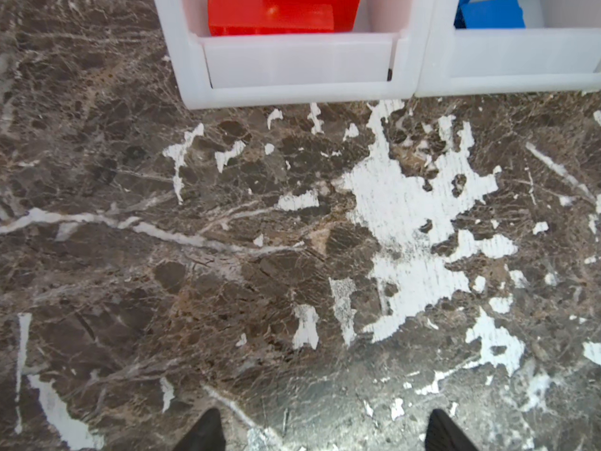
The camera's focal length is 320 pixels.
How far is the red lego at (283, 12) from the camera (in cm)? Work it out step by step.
True size ≈ 6.3 cm
Opposite edges: (208, 12), (333, 12)
Size in the image = 333 - 208 = 125 px
Depth = focal length × true size / size in the image = 320 × 6.3 / 125 = 16.1 cm
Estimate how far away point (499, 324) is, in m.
0.193
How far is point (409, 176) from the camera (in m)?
0.197
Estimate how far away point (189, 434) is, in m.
0.082
